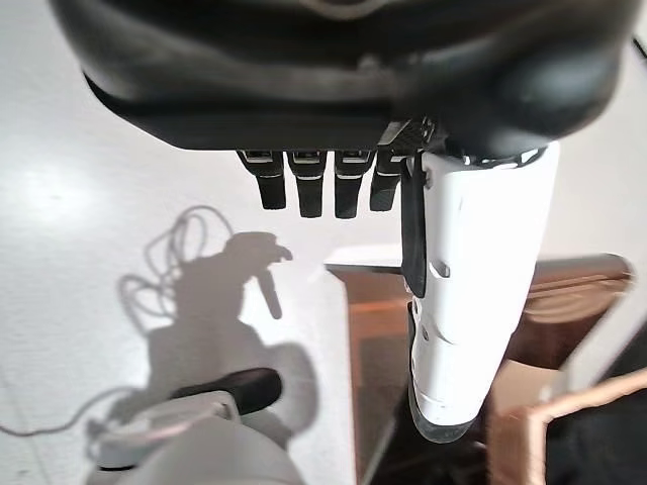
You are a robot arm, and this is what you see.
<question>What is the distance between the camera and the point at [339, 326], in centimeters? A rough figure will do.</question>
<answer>It's roughly 64 cm from the lens.</answer>
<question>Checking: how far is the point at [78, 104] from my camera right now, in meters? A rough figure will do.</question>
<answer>Looks like 0.58 m.</answer>
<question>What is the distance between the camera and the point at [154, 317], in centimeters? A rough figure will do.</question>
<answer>About 55 cm.</answer>
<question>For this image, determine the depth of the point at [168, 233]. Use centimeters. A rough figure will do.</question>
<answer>Around 58 cm.</answer>
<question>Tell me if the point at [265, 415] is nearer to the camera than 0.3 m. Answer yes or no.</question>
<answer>No.</answer>
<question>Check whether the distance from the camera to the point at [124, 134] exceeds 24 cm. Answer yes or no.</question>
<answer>Yes.</answer>
